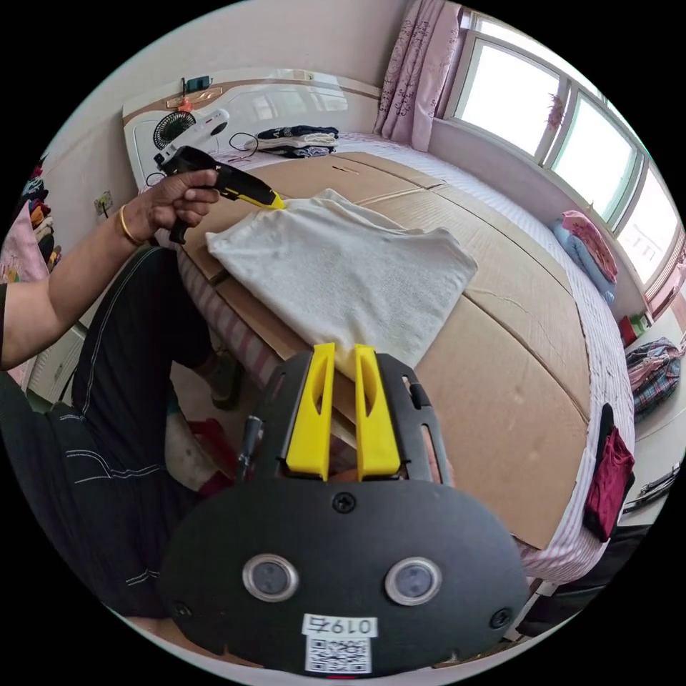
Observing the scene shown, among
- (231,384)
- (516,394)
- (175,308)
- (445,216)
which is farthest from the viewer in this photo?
(231,384)

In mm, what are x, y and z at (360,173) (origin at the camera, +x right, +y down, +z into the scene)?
(64, -703, 623)

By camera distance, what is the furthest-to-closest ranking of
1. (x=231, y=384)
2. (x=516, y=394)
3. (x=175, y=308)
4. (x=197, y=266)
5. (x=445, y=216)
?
(x=231, y=384) > (x=445, y=216) > (x=175, y=308) > (x=197, y=266) > (x=516, y=394)

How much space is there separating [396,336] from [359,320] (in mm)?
52

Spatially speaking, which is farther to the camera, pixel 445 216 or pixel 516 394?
pixel 445 216

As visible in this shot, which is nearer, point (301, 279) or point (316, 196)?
point (301, 279)

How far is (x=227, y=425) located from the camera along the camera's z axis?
81.7 centimetres

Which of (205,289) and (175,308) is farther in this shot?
(175,308)

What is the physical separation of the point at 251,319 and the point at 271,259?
108 millimetres

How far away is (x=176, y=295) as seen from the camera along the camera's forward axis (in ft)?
1.299

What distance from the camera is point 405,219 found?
0.443 metres

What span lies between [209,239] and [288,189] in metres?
0.329

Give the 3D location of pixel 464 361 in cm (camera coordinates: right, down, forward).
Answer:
(17.6, 2.0, 26.2)

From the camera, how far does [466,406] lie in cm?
23.1

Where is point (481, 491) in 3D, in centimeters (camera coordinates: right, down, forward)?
(17.4, 18.2, 18.0)

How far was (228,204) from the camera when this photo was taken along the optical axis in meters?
0.410

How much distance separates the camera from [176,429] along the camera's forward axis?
15.44 inches

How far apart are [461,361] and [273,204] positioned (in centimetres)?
44.2

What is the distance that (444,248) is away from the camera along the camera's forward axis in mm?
317

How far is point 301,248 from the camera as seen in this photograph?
0.313 meters

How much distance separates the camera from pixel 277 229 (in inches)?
12.99

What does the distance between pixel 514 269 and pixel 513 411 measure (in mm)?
441

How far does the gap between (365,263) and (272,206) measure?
236 millimetres
